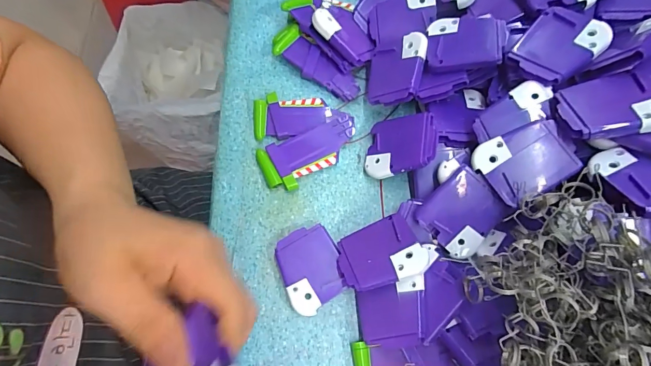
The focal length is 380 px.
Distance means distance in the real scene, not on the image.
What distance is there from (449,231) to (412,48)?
0.157 m

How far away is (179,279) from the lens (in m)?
0.188

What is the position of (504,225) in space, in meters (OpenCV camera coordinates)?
(0.133, 0.032, 0.282)

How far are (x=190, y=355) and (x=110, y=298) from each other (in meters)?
0.047

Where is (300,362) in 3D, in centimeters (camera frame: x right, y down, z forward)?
(-1.9, 13.7, 28.9)

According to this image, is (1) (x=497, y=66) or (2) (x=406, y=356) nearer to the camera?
(2) (x=406, y=356)

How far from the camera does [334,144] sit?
1.100 ft

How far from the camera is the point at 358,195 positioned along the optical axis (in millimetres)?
333

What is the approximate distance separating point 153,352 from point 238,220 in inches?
5.96

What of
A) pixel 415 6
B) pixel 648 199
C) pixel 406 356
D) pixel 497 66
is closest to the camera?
pixel 648 199

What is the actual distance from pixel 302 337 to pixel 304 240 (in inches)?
2.94

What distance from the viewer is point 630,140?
0.250 m

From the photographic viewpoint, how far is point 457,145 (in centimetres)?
31.3

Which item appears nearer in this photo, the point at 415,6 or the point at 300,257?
the point at 300,257

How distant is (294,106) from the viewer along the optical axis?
1.150 feet

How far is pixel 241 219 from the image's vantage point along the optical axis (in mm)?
322

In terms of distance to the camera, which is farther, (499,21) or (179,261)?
(499,21)

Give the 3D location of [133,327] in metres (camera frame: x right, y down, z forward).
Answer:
(-0.091, 0.069, 0.180)

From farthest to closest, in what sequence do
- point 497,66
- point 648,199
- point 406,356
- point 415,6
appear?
point 415,6, point 497,66, point 406,356, point 648,199

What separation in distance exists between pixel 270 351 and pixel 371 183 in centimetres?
16.1

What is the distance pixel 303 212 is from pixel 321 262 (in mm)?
48

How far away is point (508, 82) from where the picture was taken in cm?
30.2

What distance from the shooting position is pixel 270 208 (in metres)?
0.325
